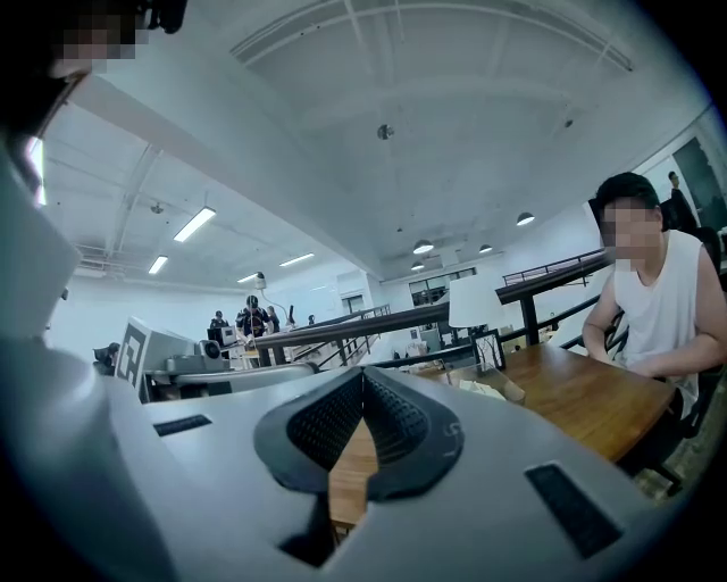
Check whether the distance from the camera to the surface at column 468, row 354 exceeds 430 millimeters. yes
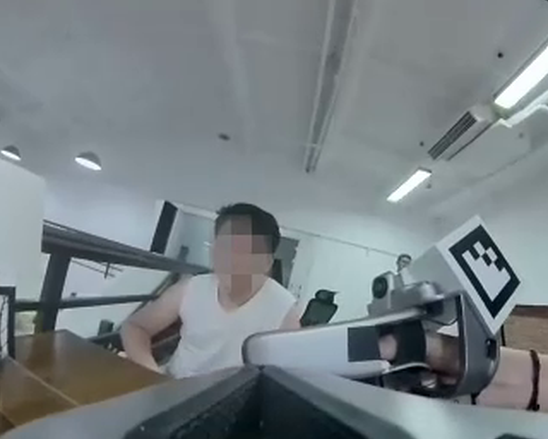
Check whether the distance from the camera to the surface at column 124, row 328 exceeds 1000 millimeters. no
